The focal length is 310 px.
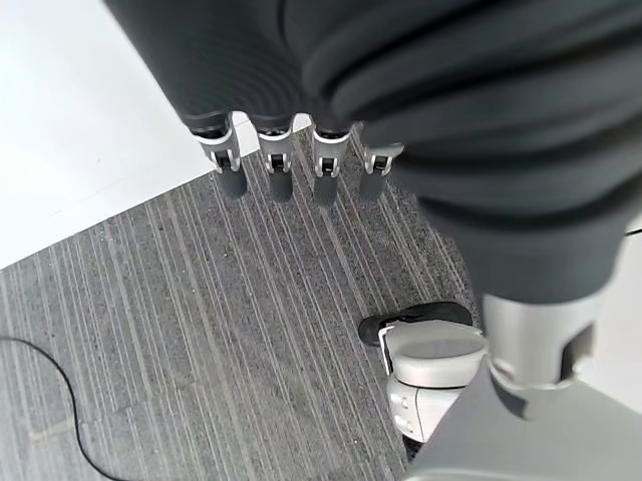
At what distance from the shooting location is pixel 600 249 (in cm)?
6.4

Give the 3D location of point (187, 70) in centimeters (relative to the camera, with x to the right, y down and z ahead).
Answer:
(-3.2, -4.3, 7.2)

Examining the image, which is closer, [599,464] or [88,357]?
[599,464]

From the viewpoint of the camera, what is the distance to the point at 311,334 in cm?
63.7

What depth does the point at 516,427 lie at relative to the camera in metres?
0.104

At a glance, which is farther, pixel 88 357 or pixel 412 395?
pixel 88 357

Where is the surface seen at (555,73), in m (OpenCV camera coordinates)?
(0.032, -0.026, 0.044)

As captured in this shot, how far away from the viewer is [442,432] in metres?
0.119

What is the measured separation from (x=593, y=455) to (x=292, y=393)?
0.604 meters

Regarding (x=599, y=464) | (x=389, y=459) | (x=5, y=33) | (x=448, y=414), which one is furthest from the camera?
(x=389, y=459)

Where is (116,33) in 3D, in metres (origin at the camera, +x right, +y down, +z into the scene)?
(-0.242, -0.259, 0.365)

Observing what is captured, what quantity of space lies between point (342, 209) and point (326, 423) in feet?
1.395

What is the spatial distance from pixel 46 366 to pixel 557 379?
944 mm

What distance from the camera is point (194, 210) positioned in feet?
2.294

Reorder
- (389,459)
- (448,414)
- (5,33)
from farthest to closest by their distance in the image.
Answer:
(389,459) → (5,33) → (448,414)

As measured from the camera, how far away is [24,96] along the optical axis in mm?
394

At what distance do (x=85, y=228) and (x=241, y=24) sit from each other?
87.7 centimetres

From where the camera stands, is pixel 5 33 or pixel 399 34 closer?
pixel 399 34

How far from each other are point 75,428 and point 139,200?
0.514 meters

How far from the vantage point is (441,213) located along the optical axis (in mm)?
67

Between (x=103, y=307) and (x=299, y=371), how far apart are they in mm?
477

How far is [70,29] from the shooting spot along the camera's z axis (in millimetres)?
342

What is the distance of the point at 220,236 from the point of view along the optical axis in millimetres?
684
